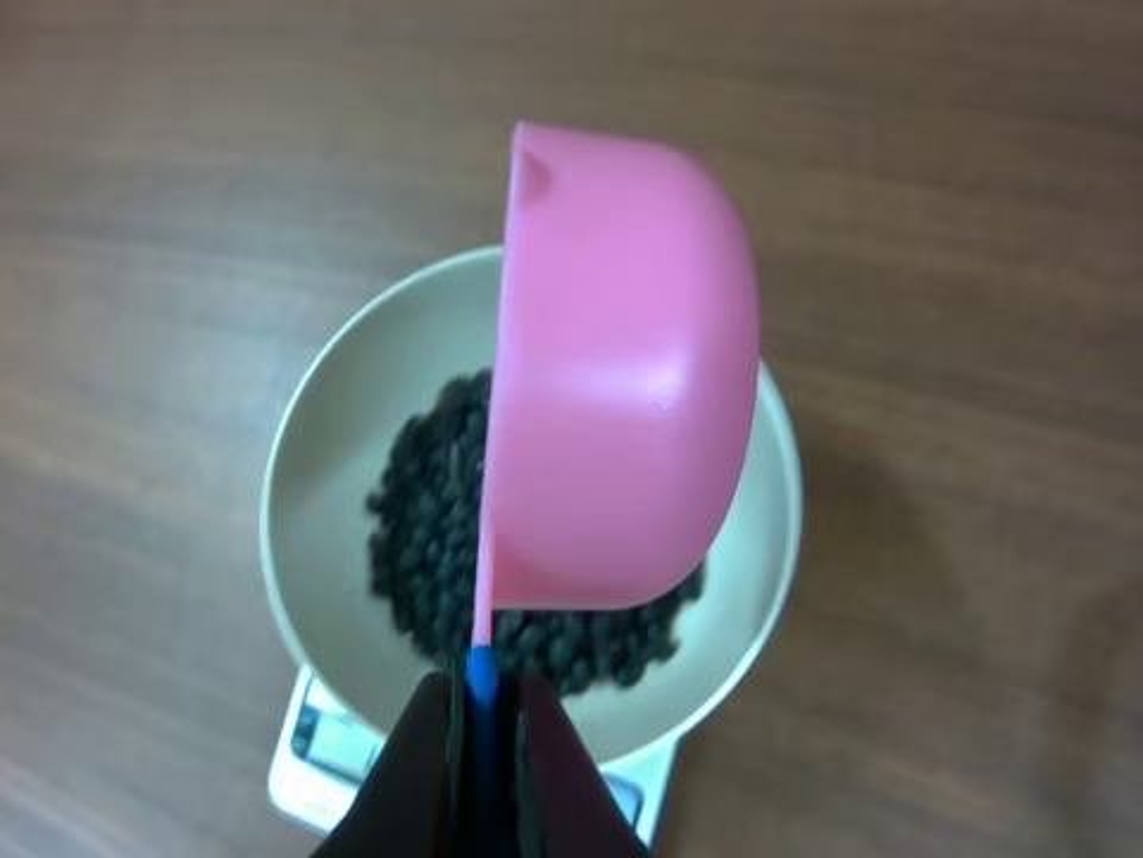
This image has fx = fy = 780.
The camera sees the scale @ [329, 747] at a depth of 12.4in.
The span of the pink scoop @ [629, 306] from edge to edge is 1.2in.
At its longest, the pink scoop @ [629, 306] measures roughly 2.4in.
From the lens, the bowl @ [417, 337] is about 11.1in away.
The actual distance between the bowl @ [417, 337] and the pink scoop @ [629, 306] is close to 7.8in.
